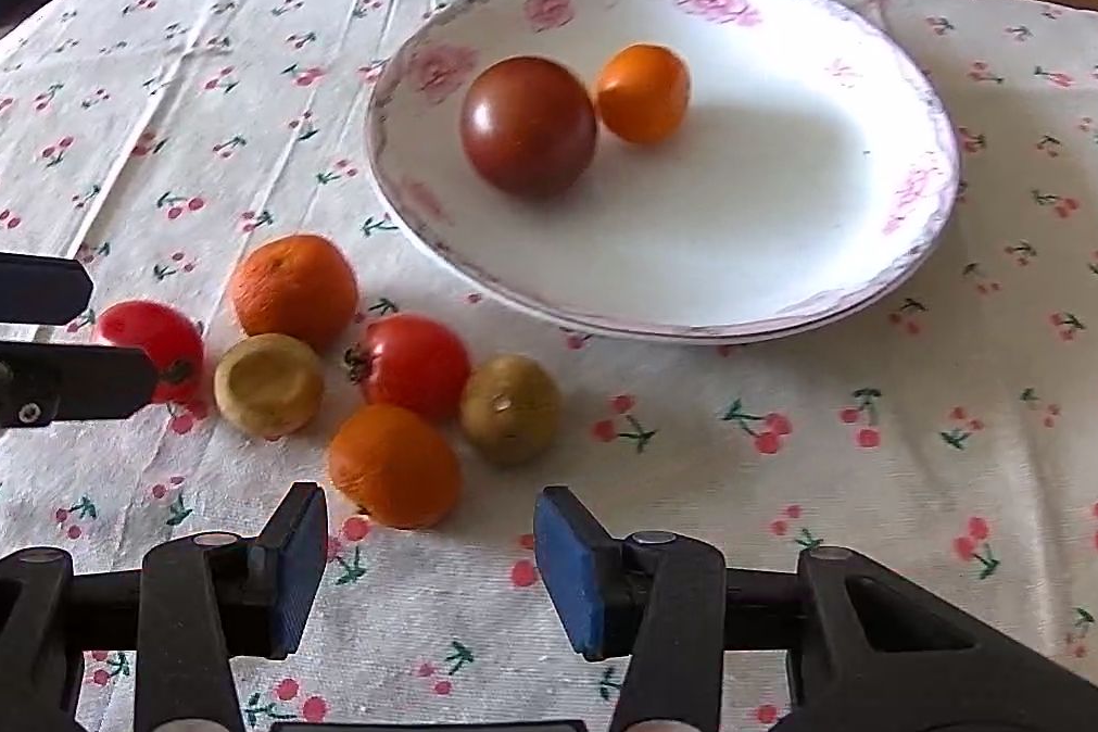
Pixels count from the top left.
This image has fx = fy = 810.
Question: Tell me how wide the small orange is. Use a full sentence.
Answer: From the image, the width of the small orange is estimated at 3.1cm.

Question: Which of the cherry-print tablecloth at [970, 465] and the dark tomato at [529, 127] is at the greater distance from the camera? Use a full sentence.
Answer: Of the cherry-print tablecloth and the dark tomato at [529, 127], the one sitting further away is the dark tomato.

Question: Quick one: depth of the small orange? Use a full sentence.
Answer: In camera coordinates, the small orange has a depth of 24.2cm.

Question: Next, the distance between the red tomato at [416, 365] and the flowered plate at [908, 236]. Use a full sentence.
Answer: A straight line from the red tomato at [416, 365] to the flowered plate would be 13.7cm long.

